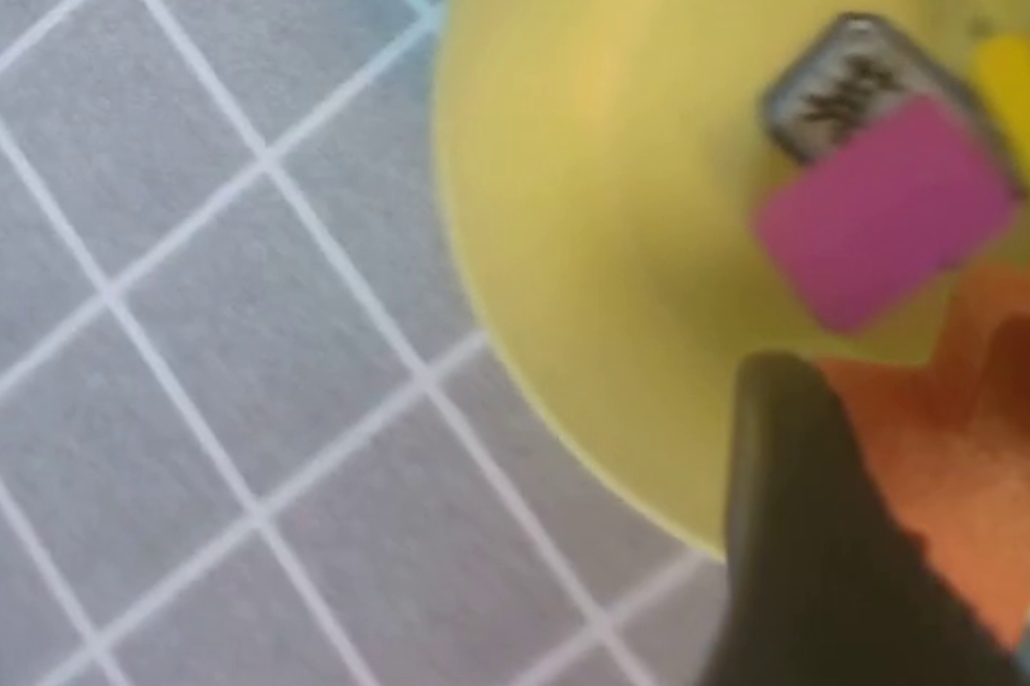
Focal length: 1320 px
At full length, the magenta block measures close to thirty-five millimetres.
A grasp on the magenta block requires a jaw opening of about twenty-three millimetres.
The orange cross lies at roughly one hundred twenty-three millimetres from the camera.
